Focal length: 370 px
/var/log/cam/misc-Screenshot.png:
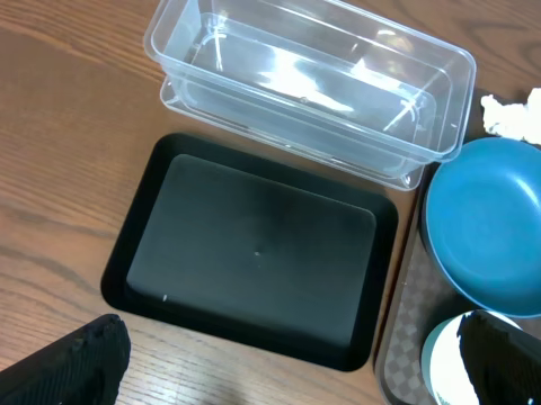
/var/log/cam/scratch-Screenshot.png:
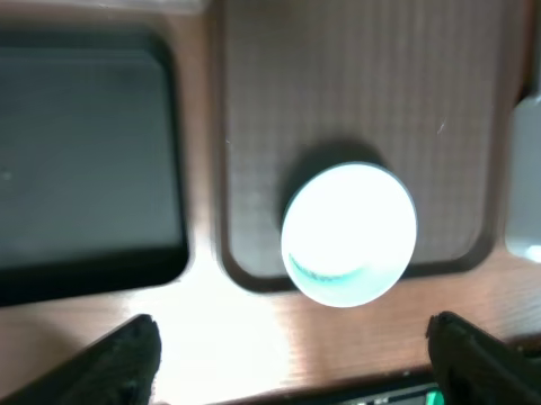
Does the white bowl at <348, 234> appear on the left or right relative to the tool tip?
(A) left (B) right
B
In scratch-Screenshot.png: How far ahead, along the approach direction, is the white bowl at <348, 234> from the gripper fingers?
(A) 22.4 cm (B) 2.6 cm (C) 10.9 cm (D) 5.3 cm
A
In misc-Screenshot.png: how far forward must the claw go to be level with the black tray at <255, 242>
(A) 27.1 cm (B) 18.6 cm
A
